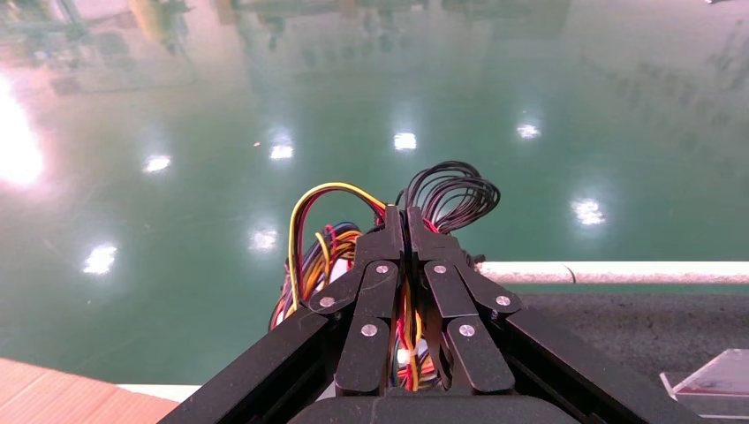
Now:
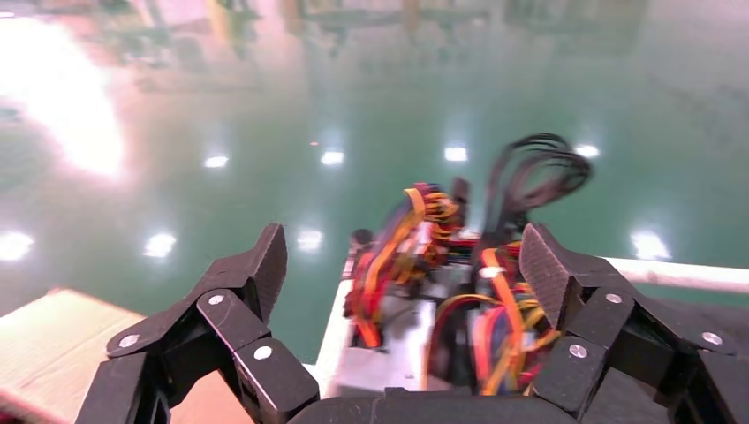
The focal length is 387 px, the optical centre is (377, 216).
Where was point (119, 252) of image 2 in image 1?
[51, 276]
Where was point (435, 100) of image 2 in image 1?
[379, 90]
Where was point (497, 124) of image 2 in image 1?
[442, 113]
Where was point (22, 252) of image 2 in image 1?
out of view
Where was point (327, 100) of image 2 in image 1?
[268, 95]
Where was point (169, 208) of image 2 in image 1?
[104, 223]
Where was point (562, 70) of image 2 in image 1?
[500, 54]
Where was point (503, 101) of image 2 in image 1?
[446, 88]
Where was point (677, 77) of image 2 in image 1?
[605, 58]
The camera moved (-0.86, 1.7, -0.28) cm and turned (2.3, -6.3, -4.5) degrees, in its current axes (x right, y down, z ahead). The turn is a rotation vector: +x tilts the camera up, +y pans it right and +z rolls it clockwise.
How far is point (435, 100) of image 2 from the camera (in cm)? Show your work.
Same point in image 1: (379, 90)
Lens distortion: small
Without the rotation = (379, 90) rotated by (-2.3, 6.3, 4.5) degrees = (431, 108)
Disparity in y = 108 - 100 = 8 px, too small to triangulate
Depth by eye ≈ 73.7 cm
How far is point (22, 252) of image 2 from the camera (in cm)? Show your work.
Same point in image 1: out of view, so can't triangulate
Depth by eye ≈ 54.2 cm
